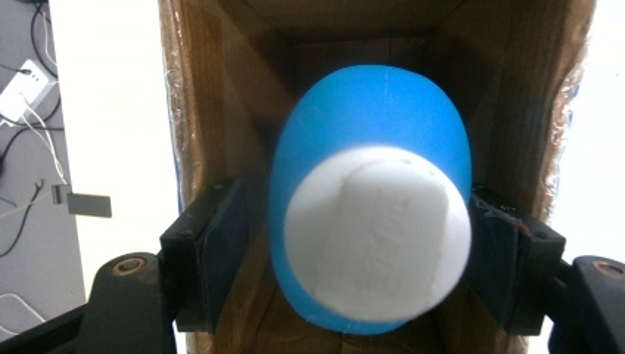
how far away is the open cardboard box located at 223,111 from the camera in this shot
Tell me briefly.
10.8cm, roughly.
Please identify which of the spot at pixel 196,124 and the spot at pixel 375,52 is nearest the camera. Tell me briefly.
Closer: the spot at pixel 196,124
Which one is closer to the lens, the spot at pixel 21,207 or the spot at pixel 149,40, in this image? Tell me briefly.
The spot at pixel 149,40, by the look of it.
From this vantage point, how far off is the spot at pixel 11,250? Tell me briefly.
Estimated at 113.7cm.
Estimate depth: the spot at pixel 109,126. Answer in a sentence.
The spot at pixel 109,126 sits about 28.7cm away.
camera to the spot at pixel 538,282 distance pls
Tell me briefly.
Close to 6.5cm.
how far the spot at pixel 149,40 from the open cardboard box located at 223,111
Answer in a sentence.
The distance is about 20.5cm.
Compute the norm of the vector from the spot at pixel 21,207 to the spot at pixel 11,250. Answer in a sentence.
The distance is about 17.8cm.
